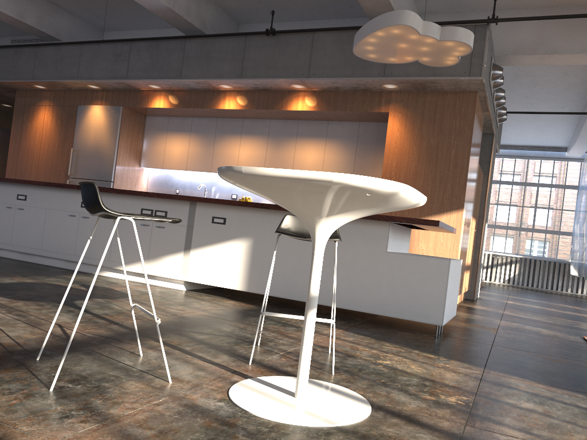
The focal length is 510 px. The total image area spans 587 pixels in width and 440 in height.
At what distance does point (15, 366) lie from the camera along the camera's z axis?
86.1 inches

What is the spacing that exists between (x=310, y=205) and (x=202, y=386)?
0.94 m

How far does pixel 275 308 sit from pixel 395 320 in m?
1.17

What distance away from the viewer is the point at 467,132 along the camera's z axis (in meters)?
6.22

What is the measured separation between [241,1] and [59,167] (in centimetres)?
425

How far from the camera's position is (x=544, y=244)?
14.3 meters

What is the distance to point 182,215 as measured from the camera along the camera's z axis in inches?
204

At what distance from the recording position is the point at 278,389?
229cm

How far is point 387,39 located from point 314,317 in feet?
11.4

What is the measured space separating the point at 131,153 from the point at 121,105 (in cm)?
80

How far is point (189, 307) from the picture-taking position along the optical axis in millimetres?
4202

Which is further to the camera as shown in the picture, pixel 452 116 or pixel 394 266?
pixel 452 116

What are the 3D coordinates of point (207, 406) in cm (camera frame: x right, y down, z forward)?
(-42, 69, 199)

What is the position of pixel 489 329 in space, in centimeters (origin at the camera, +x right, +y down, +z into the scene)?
(174, 98, 508)

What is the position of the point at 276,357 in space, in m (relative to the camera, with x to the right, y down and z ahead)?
(-0.22, 0.72, 2.91)

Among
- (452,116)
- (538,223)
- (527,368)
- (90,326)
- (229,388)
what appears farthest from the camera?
(538,223)

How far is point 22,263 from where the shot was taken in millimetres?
5793

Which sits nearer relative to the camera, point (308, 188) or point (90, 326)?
point (308, 188)

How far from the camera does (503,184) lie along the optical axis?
48.5 feet

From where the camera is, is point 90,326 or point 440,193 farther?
point 440,193

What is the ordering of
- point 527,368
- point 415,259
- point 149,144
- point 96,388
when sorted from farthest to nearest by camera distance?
point 149,144 > point 415,259 > point 527,368 > point 96,388

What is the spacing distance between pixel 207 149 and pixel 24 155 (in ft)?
11.6

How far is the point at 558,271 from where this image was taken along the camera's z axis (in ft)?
45.5
